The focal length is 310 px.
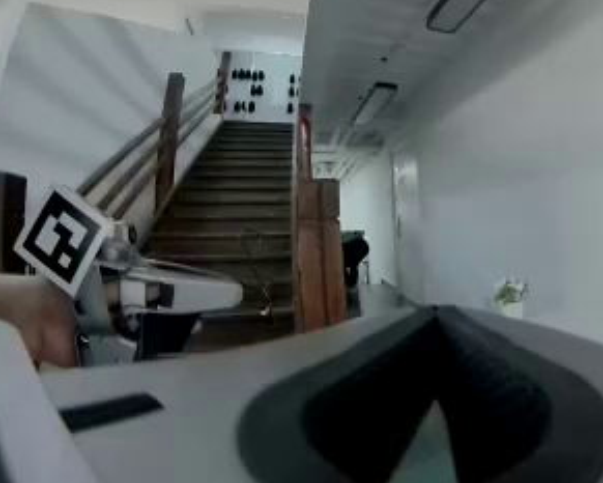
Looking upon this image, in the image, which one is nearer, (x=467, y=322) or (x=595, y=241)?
(x=467, y=322)

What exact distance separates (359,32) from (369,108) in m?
0.99

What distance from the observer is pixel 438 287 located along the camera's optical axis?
3.00 meters

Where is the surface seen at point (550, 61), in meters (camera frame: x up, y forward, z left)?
(0.987, 1.151, -1.332)

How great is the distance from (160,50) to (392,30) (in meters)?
2.38

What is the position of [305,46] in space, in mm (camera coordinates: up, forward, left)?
(1390, 2083, 67)

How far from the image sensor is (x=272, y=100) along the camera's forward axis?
235.16 inches

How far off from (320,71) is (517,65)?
1662mm

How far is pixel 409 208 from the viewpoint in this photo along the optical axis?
3629 millimetres

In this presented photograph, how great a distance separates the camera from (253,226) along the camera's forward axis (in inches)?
122.62

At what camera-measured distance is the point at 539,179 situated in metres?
1.42

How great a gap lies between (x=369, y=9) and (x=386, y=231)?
320.5 cm

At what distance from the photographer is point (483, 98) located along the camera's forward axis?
1878mm

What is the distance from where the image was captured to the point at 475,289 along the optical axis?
2314mm

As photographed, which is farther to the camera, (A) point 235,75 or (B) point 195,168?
(A) point 235,75

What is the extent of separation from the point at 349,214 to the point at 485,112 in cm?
380.0

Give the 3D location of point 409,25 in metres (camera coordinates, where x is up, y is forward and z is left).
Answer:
(1.640, 1.928, -0.705)

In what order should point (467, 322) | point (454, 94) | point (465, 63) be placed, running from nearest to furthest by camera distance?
point (467, 322), point (465, 63), point (454, 94)

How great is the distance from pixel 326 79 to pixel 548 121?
2.02 m

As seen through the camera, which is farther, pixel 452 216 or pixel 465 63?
pixel 452 216

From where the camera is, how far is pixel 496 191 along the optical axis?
1.89m

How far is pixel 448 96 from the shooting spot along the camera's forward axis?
2427 millimetres

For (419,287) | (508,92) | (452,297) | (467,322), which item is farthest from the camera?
(419,287)
